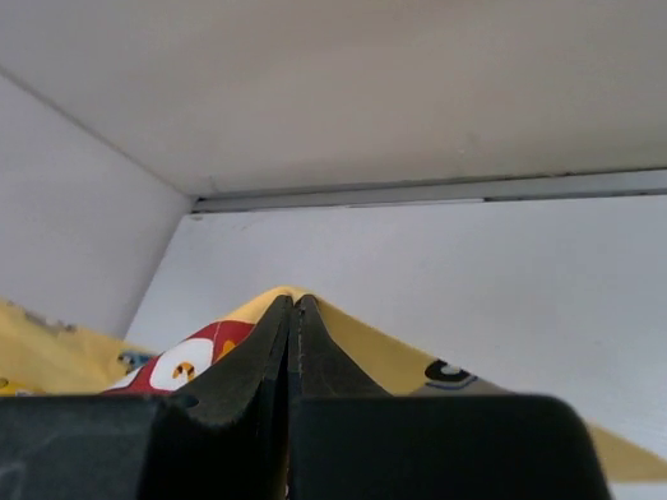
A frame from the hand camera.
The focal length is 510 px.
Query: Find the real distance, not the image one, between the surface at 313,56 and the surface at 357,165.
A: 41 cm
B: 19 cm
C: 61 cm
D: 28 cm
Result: B
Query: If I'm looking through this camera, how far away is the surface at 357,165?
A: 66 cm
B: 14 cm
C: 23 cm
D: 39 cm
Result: A
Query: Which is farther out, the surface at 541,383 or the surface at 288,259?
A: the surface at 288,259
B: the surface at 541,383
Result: A
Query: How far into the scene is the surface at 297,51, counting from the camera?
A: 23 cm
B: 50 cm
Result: B
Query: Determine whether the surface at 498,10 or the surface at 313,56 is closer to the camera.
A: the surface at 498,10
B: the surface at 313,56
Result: A
